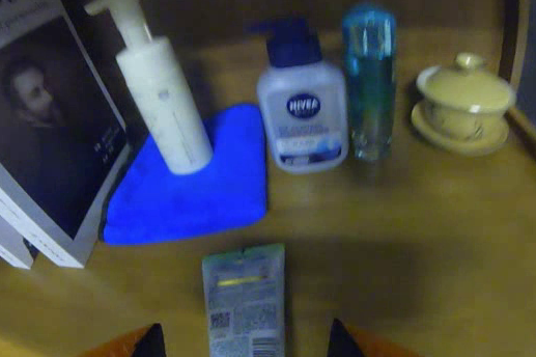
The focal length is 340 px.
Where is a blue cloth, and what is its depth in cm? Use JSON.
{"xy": [166, 207], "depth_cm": 24.9}
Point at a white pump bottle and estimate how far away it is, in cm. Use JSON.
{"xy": [147, 63], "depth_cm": 21.4}
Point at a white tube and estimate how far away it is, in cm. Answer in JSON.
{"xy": [240, 274], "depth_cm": 19.7}
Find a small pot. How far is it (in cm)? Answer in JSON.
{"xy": [471, 98], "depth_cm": 20.9}
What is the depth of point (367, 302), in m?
0.184
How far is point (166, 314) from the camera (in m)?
0.205
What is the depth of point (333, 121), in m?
0.233
